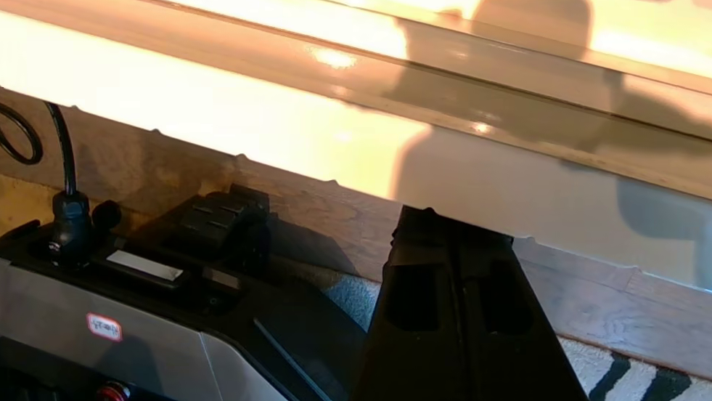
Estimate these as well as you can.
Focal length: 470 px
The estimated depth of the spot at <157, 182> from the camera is 26.0 in.
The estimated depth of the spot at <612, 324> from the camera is 20.7 in.
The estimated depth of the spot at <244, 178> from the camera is 24.3 in.
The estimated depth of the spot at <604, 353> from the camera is 21.3 in.
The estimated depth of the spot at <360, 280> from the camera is 24.3 in.
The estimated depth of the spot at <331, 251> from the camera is 24.3 in.
